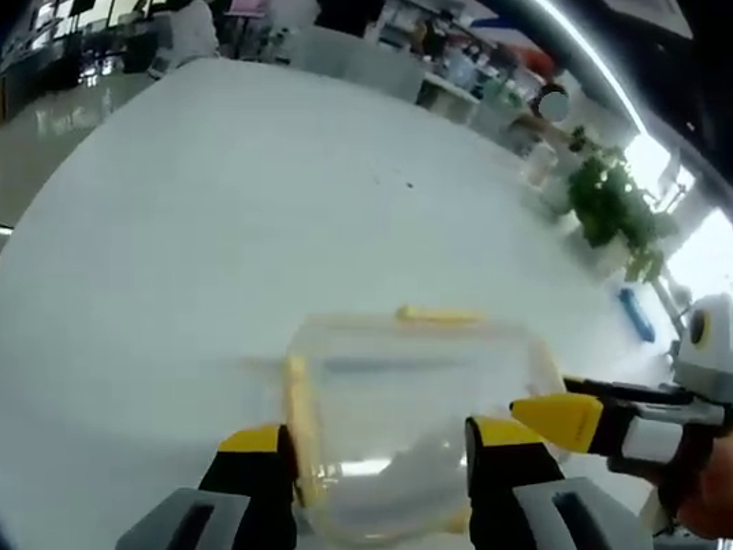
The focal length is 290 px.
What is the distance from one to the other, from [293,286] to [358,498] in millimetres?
160

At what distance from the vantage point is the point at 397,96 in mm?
849

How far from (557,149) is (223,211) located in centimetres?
97.0

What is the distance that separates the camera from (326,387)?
6.22 inches

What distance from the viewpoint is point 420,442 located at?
155 millimetres

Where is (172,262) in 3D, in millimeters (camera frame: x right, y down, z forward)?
(-154, -12, 194)

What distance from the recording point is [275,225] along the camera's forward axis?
0.852ft

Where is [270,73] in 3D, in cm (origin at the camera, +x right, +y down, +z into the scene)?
(-26.6, -54.8, 61.5)

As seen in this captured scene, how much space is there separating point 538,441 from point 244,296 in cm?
20.0

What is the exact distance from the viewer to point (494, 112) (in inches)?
62.58

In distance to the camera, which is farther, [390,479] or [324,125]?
[324,125]

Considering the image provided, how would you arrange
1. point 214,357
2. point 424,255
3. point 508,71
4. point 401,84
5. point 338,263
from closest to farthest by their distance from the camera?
point 214,357
point 338,263
point 424,255
point 401,84
point 508,71

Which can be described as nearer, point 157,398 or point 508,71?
point 157,398

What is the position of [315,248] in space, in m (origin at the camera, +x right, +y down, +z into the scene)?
(-0.046, -0.024, 0.259)

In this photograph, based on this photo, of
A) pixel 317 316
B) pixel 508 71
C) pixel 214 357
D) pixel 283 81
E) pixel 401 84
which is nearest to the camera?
pixel 214 357

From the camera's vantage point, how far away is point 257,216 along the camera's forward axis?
0.845 feet

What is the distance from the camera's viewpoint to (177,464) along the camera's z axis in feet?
0.366

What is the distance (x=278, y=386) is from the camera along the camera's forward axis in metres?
0.170

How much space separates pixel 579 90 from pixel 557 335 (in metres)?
6.206

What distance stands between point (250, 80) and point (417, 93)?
0.578 meters

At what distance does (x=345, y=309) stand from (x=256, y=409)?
0.105m

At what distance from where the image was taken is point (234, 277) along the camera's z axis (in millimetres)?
208

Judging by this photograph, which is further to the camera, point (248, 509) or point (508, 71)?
point (508, 71)
